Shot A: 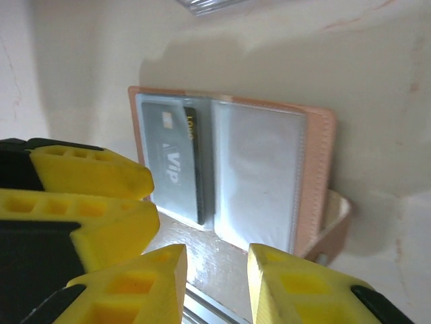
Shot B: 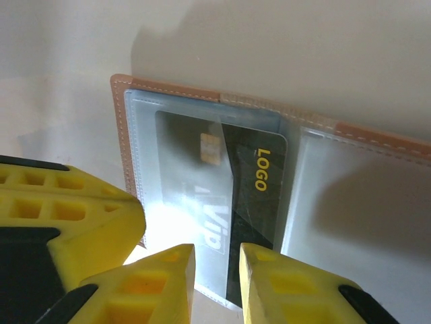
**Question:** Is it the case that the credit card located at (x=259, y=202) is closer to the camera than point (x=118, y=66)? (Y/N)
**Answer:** Y.

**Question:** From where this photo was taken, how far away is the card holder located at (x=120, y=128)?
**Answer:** 13.6 centimeters.

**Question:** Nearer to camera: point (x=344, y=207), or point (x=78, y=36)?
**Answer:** Point (x=344, y=207).

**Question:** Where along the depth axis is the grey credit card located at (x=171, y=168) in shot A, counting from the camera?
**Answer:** 18.9 centimeters.

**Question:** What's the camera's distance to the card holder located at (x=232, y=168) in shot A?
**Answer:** 16.1 centimeters.

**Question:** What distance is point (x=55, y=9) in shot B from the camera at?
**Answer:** 13.7 centimeters.

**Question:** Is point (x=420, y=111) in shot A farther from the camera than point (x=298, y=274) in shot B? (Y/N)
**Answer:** Y.

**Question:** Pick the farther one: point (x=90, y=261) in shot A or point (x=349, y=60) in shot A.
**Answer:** Point (x=349, y=60) in shot A.

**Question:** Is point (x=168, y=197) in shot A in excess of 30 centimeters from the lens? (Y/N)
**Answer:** N.

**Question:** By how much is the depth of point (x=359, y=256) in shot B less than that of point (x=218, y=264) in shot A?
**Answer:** 13.0 centimeters.

